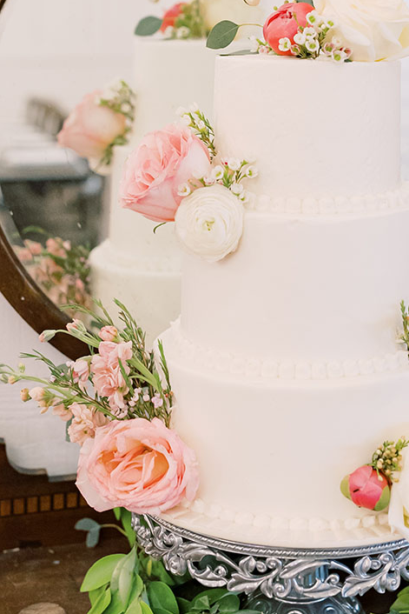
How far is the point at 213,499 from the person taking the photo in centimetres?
101

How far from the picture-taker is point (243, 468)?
100cm

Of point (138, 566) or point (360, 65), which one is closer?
point (360, 65)

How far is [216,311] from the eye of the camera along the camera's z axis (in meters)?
1.01

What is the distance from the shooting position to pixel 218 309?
1004mm

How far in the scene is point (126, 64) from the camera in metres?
1.26

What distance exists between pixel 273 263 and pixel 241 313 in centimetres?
6

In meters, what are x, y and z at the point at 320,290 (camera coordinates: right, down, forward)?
(0.11, -0.02, 0.97)

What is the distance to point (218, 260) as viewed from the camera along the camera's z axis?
3.22ft

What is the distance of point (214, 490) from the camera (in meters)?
1.01

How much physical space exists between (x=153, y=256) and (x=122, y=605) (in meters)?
0.43

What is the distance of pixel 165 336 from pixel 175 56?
38 centimetres

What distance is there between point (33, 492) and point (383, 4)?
79 centimetres

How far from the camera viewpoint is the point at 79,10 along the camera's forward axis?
1.23 m

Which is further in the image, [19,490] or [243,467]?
[19,490]

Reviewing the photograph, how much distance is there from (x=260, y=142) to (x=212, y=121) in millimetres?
178

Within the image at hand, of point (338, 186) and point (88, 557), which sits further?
point (88, 557)

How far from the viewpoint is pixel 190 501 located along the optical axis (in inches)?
39.9

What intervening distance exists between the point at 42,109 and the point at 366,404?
1.82 feet

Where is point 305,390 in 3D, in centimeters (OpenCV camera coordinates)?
(10, 8, 96)

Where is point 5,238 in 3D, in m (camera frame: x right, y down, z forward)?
(-0.25, -0.09, 1.26)
